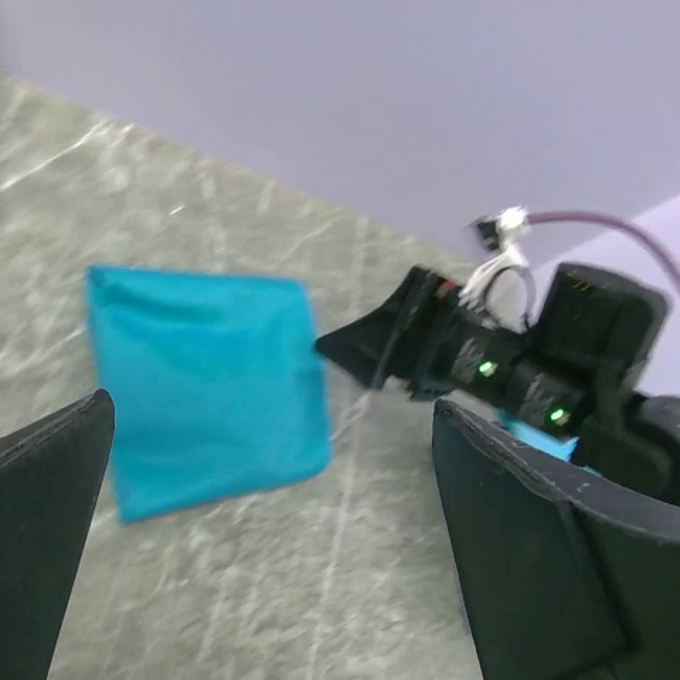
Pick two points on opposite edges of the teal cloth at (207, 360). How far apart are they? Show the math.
Physical size ≈ 20.2 cm
Edge pixels: (195, 274), (228, 495)
Apparent size = √((228 − 195)² + (495 − 274)²) = 223 px
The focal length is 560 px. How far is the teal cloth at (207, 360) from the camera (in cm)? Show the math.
Depth = focal length × physical size ÷ apparent size = 560 × 20.2 ÷ 223 = 50.7 cm
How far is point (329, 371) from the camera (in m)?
0.620
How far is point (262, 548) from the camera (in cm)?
49.5
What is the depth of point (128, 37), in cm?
49.6
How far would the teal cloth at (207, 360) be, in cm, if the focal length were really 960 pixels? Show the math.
Depth = focal length × physical size ÷ apparent size = 960 × 20.2 ÷ 223 = 87.0 cm
